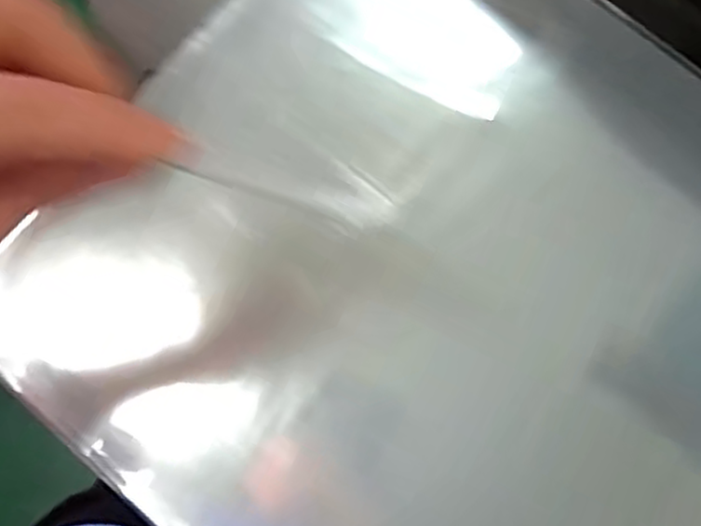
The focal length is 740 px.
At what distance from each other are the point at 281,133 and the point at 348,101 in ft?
0.167

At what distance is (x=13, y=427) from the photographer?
1.084 m

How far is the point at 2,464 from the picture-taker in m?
1.093

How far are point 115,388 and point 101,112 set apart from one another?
12.90 inches

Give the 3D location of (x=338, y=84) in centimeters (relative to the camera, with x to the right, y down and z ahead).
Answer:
(-0.9, -12.0, 48.2)

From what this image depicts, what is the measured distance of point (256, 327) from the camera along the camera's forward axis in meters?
0.496

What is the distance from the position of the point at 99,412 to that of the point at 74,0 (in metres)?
0.251

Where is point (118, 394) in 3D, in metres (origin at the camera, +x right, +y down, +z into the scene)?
(-0.146, 0.080, 0.464)

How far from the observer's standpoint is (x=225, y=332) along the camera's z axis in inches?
19.14

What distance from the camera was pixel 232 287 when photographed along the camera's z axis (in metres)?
0.486

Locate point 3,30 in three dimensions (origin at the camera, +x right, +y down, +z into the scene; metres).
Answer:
(-0.076, -0.051, 0.156)

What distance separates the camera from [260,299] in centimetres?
49.3

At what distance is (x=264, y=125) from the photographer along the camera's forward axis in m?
0.471

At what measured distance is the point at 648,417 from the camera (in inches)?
34.90

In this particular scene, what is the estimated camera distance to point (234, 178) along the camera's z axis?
1.533 feet
